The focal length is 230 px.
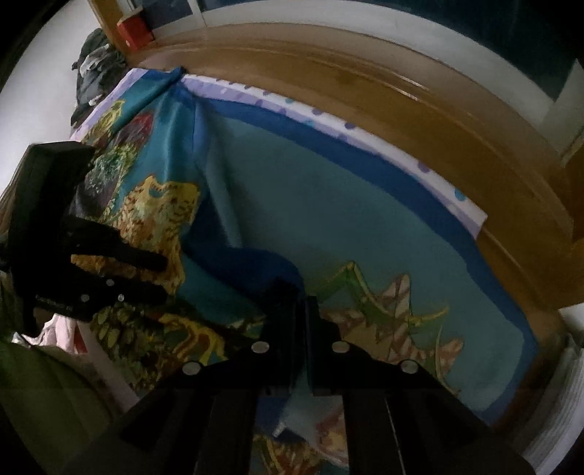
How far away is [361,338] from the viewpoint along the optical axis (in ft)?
0.509

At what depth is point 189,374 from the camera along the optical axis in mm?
65

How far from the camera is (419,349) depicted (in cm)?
14.4

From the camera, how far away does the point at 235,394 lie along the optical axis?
0.191 ft
